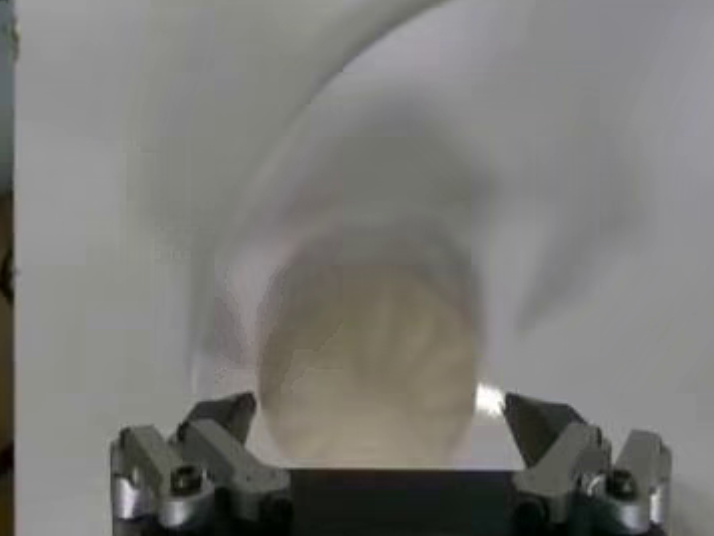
Input: What is the true 3D distance from the point at 71,29 to the point at 85,231, in inches?
Output: 3.2
Input: What is the true 3D distance from the point at 23,147 to the point at 518,53, in inches?
Output: 7.9
Input: What is the true 3D distance from the point at 576,39 to the point at 508,23, in inches?
Output: 1.1
Input: Estimate depth: the point at 23,147. (in inches)
Output: 10.3
Input: What distance separates the point at 576,39 from the camera, in inches?
Output: 9.8
Input: Estimate the camera's range to the point at 518,53. (in inches)
Output: 9.8
